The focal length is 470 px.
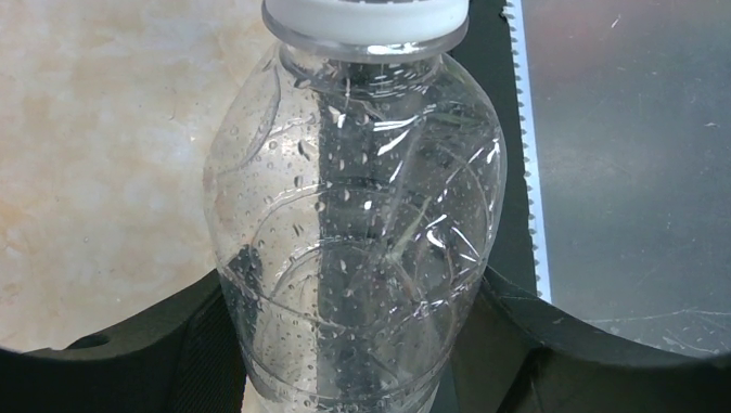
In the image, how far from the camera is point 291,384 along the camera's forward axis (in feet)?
0.316

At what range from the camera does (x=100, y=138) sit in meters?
0.272

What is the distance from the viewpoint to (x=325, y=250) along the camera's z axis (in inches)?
3.34

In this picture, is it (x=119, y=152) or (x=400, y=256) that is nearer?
(x=400, y=256)

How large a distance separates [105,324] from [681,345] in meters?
0.402

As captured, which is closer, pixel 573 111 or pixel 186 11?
pixel 186 11

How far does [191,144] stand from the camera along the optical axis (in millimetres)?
287

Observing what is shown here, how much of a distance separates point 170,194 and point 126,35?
107 mm

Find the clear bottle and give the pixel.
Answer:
(357, 226)

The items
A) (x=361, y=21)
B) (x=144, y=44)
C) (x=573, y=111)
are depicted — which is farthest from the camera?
(x=573, y=111)

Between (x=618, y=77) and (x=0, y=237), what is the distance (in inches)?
18.15

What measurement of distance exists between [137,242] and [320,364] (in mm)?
215

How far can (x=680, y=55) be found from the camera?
430 millimetres

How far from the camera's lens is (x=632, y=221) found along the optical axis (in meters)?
0.375

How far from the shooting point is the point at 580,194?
14.35 inches

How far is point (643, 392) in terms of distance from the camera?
0.170 feet

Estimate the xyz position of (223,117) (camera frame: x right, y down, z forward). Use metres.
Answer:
(-0.091, -0.057, 0.297)

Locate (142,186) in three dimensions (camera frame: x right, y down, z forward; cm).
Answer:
(-13.3, -1.2, 27.4)
